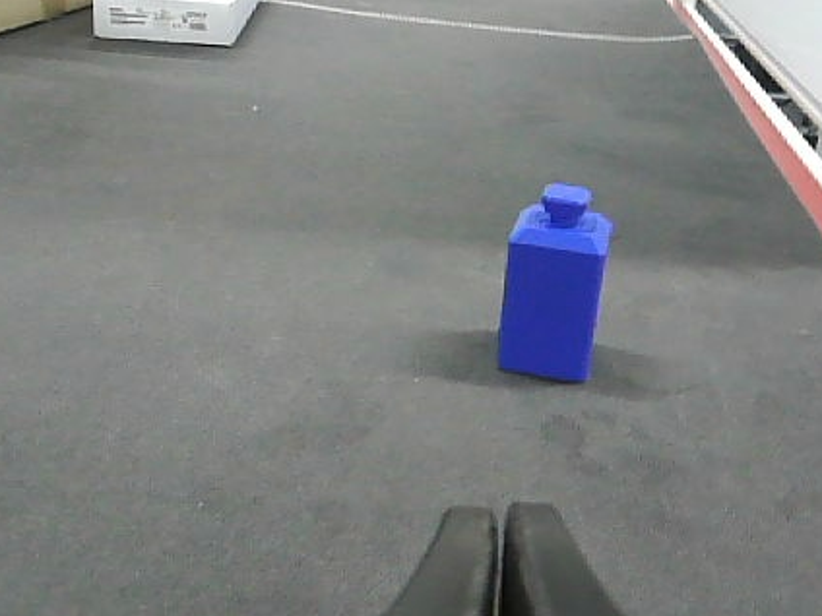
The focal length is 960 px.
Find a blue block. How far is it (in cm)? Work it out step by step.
Location: (557, 243)
Edge pixels: (540, 375), (568, 185)
Apparent size = √((568 − 540)² + (375 − 185)²) = 192 px
Physical size ≈ 9.4 cm
Depth = focal length × physical size ÷ apparent size = 960 × 9.4 ÷ 192 = 47.0 cm
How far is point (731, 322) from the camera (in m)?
0.557
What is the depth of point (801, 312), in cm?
57.5
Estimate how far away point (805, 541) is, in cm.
38.4
